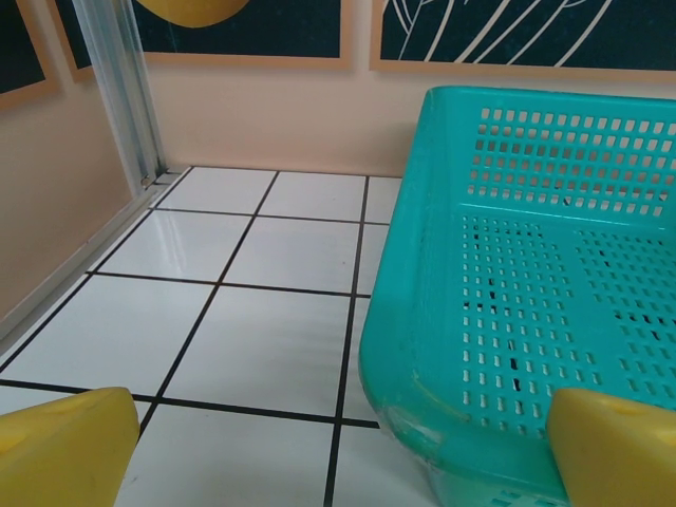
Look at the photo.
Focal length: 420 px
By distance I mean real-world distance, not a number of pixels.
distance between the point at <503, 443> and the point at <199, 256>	11 inches.
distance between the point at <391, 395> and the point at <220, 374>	6 inches.
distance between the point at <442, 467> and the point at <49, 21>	18 inches.
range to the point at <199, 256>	13 inches.
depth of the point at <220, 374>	9 inches.
